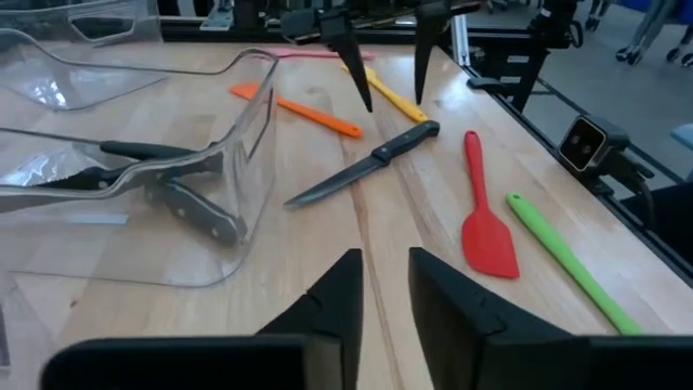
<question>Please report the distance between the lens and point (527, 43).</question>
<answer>That's 68 cm.</answer>
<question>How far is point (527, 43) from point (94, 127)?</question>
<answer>Around 73 cm, point to point.</answer>
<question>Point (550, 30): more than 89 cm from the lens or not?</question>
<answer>No</answer>
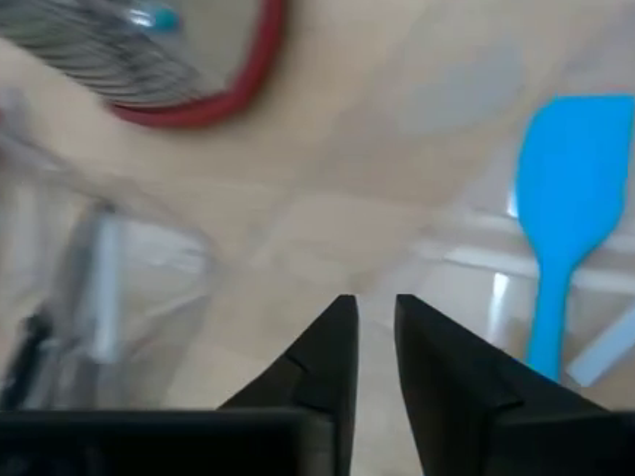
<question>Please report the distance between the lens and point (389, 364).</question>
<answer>That's 22 cm.</answer>
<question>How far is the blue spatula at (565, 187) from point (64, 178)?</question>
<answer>Around 37 cm, point to point.</answer>
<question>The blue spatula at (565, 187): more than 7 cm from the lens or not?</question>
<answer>Yes</answer>
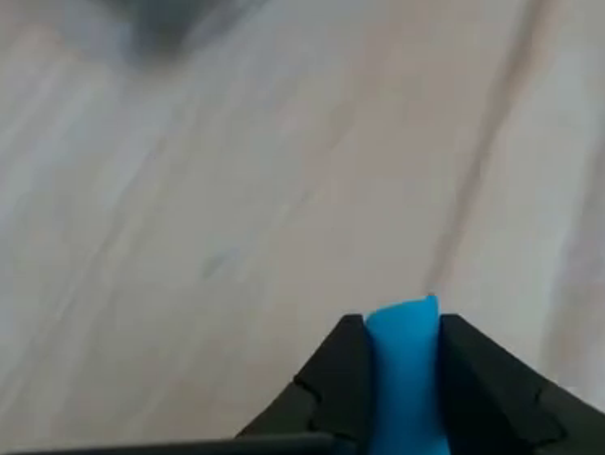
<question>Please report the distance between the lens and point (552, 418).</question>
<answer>That's 6 cm.</answer>
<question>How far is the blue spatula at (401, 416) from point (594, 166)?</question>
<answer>Around 14 cm, point to point.</answer>
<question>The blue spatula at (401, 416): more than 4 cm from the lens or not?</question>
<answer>Yes</answer>
